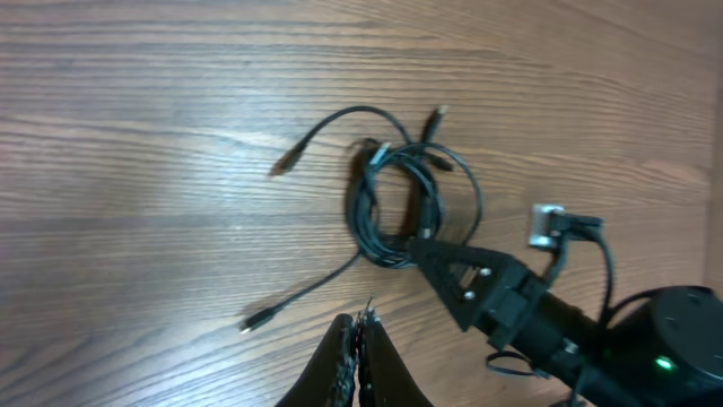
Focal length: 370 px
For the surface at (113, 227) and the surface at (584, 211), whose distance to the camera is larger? surface at (584, 211)
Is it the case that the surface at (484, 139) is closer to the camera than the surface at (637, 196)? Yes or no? yes
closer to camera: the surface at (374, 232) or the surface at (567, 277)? surface at (374, 232)
